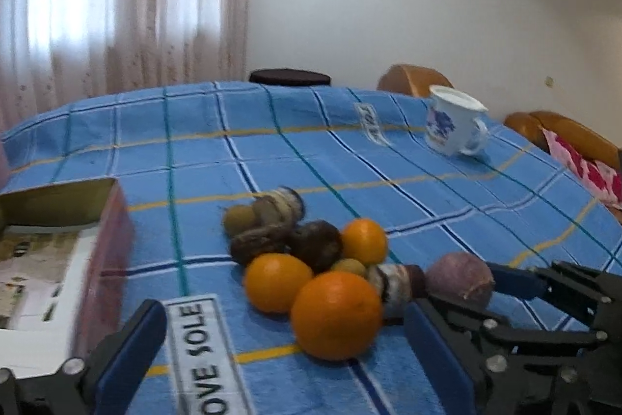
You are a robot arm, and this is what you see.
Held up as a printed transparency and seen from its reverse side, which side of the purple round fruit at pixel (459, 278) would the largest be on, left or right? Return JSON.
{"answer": "right"}
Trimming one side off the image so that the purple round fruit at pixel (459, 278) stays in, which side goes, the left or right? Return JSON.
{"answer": "left"}
